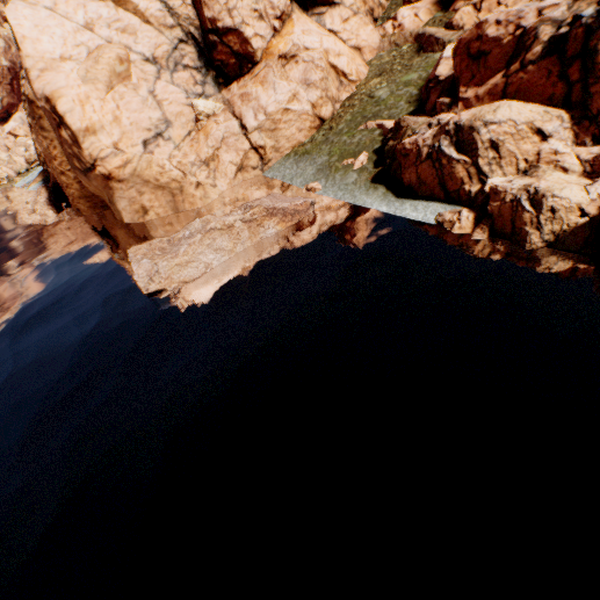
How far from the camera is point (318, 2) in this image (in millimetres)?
39031

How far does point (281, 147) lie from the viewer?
34623 millimetres

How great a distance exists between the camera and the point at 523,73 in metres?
18.8

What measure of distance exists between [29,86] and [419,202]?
36144 mm

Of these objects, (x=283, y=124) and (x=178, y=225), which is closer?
(x=178, y=225)

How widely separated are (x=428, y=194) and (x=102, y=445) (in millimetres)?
20609

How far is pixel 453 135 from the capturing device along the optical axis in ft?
64.7

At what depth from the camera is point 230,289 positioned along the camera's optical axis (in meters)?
21.0

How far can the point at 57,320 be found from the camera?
23.7 metres

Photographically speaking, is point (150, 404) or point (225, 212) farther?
point (225, 212)

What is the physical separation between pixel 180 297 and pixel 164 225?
12.6 meters

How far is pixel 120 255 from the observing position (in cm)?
2914

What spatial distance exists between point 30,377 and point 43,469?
691 cm

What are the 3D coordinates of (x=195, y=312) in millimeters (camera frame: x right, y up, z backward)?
(-5638, -614, -20167)

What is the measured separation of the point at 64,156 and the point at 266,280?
2932cm

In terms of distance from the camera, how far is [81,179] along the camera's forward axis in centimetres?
3609

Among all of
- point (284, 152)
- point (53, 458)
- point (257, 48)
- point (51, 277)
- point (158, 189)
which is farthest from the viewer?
point (257, 48)

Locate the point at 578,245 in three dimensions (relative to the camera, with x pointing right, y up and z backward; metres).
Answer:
(11.86, 2.37, -15.63)

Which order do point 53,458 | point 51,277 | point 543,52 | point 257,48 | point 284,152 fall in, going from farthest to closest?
point 257,48
point 284,152
point 51,277
point 543,52
point 53,458

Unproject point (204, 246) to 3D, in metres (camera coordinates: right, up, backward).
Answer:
(-6.03, 3.46, -23.36)

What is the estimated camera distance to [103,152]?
32.3m

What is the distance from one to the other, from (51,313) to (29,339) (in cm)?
232

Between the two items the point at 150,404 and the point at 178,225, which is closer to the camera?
the point at 150,404
